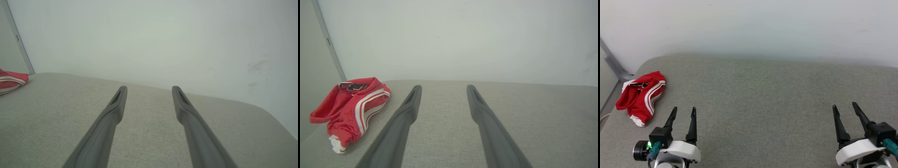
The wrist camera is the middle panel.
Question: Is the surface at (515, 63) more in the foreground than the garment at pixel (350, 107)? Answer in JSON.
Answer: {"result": false}

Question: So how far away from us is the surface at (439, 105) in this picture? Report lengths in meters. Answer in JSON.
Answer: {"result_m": 0.330}

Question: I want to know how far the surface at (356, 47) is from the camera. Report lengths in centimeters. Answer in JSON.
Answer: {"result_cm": 60.9}

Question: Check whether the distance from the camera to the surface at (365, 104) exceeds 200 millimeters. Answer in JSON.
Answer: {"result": true}

